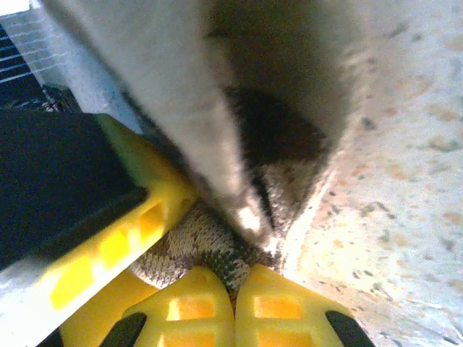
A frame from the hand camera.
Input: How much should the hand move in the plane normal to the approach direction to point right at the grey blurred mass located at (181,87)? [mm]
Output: Left by 19 mm, up by 57 mm
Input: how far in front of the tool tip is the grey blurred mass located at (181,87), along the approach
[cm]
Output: 3.1 cm
